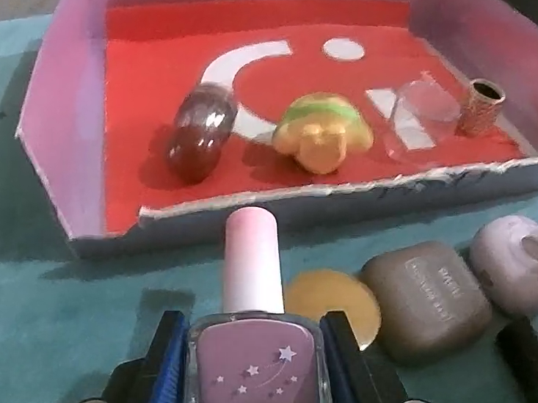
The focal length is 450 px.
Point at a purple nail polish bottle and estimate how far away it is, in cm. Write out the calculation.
Position in the image: (257, 378)
Opposite edges: (189, 334), (321, 334)
Apparent size = 321 - 189 = 132 px
Physical size: about 3.2 cm
Depth = focal length * physical size / apparent size = 450 * 3.2 / 132 = 10.9 cm
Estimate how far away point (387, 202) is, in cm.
19.2
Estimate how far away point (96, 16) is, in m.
0.30
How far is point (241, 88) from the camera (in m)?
0.28
